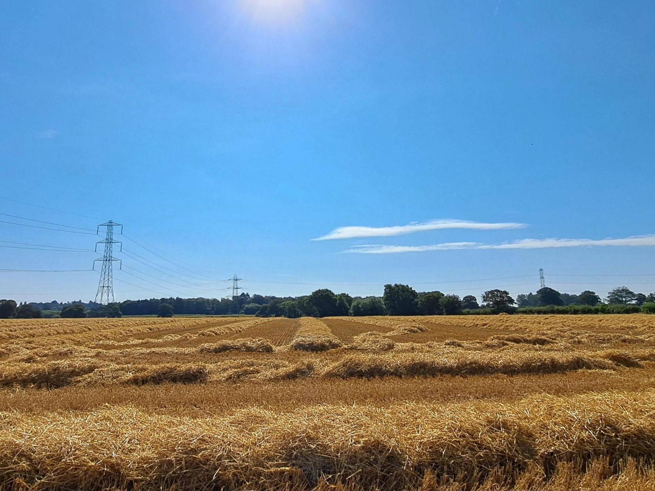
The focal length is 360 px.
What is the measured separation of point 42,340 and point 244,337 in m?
13.0

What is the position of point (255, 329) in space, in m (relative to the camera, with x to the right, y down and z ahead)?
(-8.23, 9.75, 40.44)

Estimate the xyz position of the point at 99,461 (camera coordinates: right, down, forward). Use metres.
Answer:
(-2.76, 2.63, 4.25)

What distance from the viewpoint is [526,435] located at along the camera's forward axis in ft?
16.1

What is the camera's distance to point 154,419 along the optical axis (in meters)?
5.62

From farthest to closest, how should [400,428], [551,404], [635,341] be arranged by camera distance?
[635,341]
[551,404]
[400,428]

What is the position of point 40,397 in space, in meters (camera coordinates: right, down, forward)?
(-7.28, 3.88, 8.86)

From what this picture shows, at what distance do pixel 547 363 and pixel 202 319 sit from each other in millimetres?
68544

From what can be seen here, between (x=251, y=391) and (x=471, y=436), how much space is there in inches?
237

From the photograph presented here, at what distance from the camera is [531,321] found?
43.5 m

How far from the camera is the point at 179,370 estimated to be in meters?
11.6

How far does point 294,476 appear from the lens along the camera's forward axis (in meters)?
4.19

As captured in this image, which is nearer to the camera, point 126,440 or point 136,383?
point 126,440

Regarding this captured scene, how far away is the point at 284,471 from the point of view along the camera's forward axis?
13.9 ft

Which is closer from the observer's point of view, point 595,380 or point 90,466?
point 90,466

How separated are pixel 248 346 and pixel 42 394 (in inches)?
400

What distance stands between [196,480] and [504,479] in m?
3.65

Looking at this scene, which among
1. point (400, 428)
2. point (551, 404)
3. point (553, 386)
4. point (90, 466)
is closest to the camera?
point (90, 466)

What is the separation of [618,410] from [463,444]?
9.20 feet

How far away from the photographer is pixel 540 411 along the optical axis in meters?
5.52

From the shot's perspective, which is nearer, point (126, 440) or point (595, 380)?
point (126, 440)

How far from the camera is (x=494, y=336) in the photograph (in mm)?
22071

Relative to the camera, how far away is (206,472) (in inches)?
166
